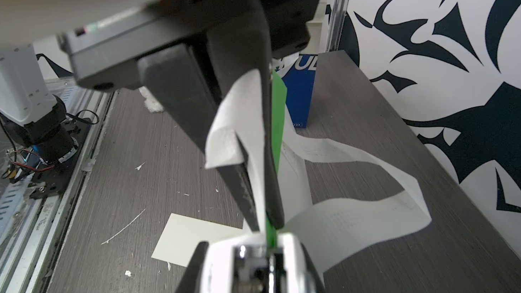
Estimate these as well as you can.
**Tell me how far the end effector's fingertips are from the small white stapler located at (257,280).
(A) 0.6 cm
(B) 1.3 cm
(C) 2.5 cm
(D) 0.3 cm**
(C) 2.5 cm

